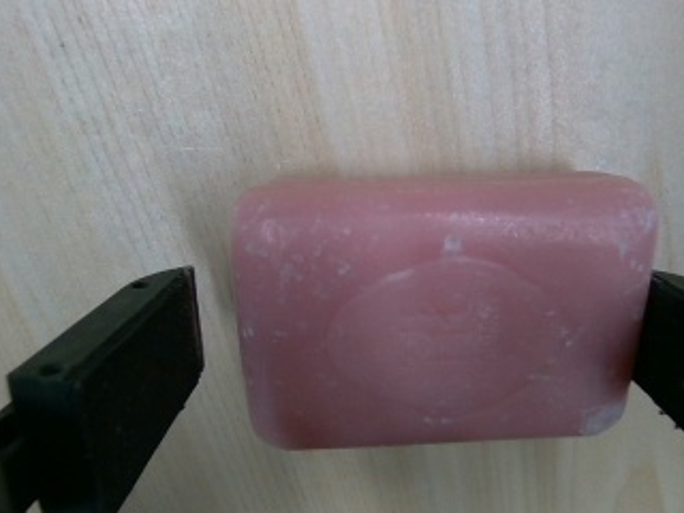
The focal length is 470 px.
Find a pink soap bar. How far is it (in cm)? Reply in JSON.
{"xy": [443, 293], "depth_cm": 7.2}
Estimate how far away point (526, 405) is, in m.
0.078
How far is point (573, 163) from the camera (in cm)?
10.3
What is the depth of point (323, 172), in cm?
10.2
